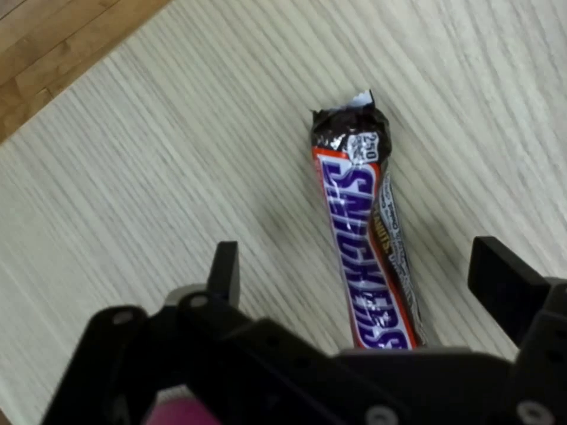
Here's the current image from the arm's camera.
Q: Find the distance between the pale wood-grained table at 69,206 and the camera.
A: Estimated at 19.8 cm.
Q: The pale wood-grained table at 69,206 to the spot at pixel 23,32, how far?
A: Just about 93.8 cm.
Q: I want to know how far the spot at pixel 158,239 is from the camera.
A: Approximately 19.6 cm.
